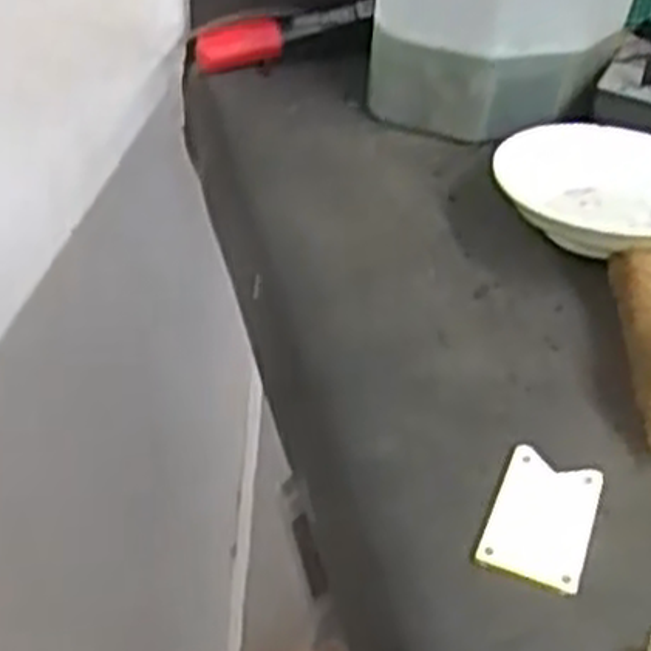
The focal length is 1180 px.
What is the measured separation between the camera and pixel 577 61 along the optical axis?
0.566 metres

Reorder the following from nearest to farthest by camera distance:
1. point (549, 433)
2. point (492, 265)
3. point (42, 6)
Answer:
point (549, 433) < point (492, 265) < point (42, 6)

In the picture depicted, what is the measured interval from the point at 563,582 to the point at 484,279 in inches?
6.20

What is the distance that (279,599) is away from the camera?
89.6cm

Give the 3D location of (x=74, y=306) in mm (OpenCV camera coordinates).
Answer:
(-153, -11, 725)

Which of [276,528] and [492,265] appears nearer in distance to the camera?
[492,265]

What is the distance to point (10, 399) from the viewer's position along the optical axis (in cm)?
77.1

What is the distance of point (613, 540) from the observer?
1.354ft

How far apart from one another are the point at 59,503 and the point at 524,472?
1.641 feet

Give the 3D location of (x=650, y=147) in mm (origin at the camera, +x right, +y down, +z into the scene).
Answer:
(151, -82, 548)

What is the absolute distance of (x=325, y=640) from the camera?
2.832ft

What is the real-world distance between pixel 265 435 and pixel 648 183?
0.342 m

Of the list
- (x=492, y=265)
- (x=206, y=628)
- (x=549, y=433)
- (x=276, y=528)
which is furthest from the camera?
(x=206, y=628)

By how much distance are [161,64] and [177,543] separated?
0.414 m

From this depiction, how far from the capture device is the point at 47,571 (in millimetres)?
884

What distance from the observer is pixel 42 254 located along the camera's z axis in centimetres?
68.9

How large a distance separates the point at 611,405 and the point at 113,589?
22.18 inches

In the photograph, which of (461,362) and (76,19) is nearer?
(461,362)

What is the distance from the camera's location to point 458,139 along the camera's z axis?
57.8 centimetres

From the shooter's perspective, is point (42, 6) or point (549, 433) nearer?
point (549, 433)

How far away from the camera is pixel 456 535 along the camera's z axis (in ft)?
1.323

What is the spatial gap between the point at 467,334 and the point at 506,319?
20mm

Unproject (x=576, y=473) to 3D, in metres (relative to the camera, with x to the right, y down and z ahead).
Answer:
(0.092, 0.054, 0.427)
